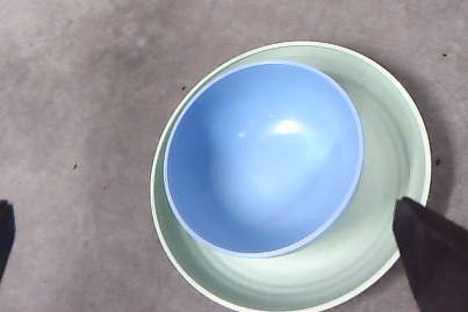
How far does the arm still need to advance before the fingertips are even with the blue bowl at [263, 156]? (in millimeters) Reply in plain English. The blue bowl at [263, 156] lies ahead of the gripper tips, along the gripper axis, by 245 mm.
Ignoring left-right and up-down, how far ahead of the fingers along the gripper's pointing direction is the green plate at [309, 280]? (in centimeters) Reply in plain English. Looking down the gripper's axis, the fingertips are behind the green plate at [309, 280] by 16.8 cm.
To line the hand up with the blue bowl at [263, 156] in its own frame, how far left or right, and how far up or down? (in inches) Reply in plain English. In the end effector's frame, pointing the fingers straight at the blue bowl at [263, 156] calls for a shift of 1.7 in right and 4.6 in down.
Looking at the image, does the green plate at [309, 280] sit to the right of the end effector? yes
